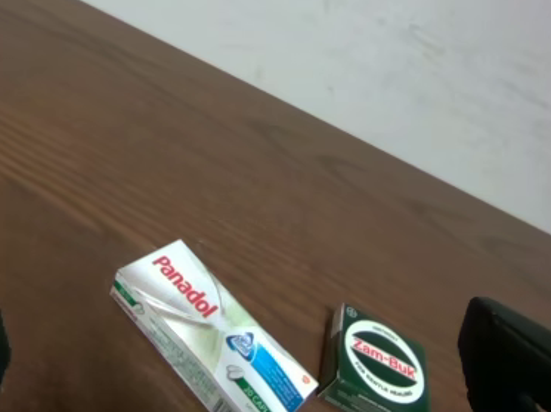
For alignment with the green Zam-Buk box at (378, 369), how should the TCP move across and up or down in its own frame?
Right: 0.096m, down: 0.173m.
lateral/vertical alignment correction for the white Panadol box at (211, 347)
Left: 0.005m, down: 0.131m.
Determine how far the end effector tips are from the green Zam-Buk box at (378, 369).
Approx. 0.239m.
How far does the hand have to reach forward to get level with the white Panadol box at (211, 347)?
Approx. 0.113m.
